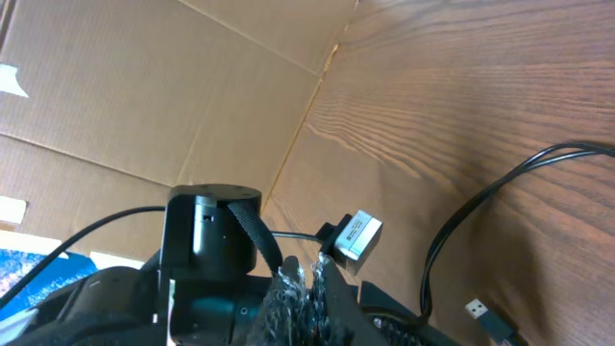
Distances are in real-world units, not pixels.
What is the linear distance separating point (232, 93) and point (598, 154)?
647 millimetres

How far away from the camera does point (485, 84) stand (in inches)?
13.18

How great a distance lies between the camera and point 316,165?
62.8 centimetres

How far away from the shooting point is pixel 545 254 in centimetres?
22.9

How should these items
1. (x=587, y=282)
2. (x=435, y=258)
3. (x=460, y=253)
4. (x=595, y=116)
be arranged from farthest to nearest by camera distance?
(x=435, y=258) > (x=460, y=253) > (x=595, y=116) > (x=587, y=282)

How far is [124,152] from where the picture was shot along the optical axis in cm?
68.1

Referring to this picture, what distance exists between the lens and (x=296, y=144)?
772 millimetres

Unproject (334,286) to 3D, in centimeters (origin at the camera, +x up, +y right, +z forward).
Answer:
(-2.7, 0.7, 7.4)

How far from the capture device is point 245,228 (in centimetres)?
22.1

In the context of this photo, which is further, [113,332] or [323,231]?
[323,231]

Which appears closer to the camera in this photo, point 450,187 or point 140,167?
point 450,187

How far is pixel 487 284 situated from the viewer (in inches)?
10.12

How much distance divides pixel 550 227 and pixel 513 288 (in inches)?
2.14

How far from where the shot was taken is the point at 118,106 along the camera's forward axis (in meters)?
0.65

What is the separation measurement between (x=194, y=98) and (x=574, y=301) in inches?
27.47

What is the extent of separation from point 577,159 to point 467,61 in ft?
0.59

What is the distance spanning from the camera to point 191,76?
0.68 metres

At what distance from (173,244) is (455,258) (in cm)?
24.7

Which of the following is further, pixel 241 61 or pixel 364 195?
pixel 241 61

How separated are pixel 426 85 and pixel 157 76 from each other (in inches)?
21.41

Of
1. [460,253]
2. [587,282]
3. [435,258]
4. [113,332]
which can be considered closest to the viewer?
[113,332]

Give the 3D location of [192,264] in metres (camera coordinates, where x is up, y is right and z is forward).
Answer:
(-0.065, -0.078, 0.218)

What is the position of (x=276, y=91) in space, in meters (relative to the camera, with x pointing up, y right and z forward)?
(0.192, -0.068, 0.750)
